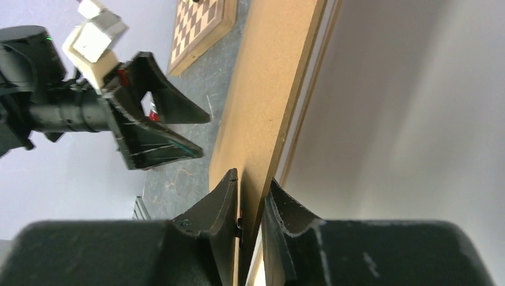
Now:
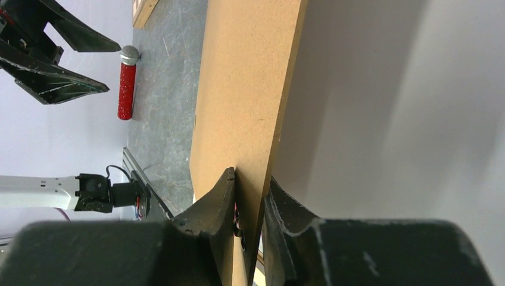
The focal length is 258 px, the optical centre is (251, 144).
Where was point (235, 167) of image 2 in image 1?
moved
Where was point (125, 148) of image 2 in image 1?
[139, 197]
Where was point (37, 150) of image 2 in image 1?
[43, 196]
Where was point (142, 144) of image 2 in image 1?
[163, 204]
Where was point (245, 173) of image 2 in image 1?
moved
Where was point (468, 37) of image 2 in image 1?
out of view
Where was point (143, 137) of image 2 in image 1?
[166, 198]
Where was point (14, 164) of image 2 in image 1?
[15, 211]
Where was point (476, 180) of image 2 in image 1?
out of view
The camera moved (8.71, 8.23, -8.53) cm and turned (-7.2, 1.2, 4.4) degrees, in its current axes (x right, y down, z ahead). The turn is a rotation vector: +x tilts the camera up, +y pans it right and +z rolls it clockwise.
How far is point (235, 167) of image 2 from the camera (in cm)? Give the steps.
Same point in image 1: it moved, so can't triangulate
Depth ≈ 14.5 cm
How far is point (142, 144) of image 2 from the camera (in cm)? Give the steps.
Same point in image 1: (163, 204)
Lens distortion: small
Corrected for the turn = (163, 204) rotated by (7.2, -1.2, -4.4) degrees = (163, 178)
Disparity in y = 178 - 144 = 34 px
Pixels from centre = 178 - 144 = 34 px
Depth = (focal length * move down - pixels from centre * move ahead) / disparity = (258 * 8.23 - 34 * (-8.53)) / 34 = (2123.34 - (-290.02)) / 34 = 2413.36 / 34 = 71.0 cm
